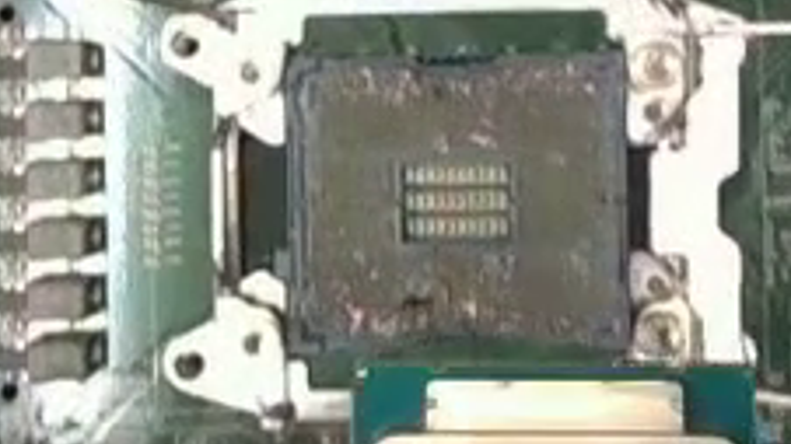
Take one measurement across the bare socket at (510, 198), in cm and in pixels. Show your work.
True span ≈ 8.8 cm
Edges: (215, 204), (723, 194)
Apparent span = √((723 − 215)² + (204 − 194)²) = 508 px
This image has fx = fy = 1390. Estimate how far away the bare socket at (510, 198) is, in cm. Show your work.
Depth = focal length × true span ÷ apparent span = 1390 × 8.8 ÷ 508 = 24.1 cm
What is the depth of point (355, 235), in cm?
24.1
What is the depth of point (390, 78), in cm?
24.2
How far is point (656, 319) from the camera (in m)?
0.237
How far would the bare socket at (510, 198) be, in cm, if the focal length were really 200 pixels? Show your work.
Depth = focal length × true span ÷ apparent span = 200 × 8.8 ÷ 508 = 3.5 cm
